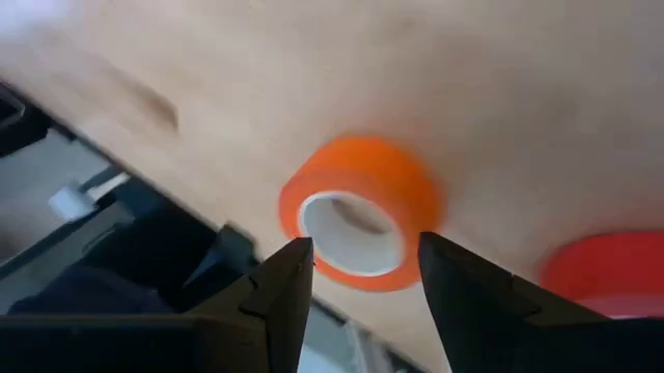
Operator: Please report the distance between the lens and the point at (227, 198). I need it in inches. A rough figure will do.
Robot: About 8 inches from the camera.
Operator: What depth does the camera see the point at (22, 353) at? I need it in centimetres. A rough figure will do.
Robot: Close to 4 centimetres.
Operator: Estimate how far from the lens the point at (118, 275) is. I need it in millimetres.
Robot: Looks like 627 millimetres.
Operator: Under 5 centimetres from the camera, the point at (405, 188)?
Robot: no
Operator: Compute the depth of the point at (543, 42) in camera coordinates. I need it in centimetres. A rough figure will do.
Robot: Maybe 8 centimetres.
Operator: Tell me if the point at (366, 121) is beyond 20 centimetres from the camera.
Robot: no
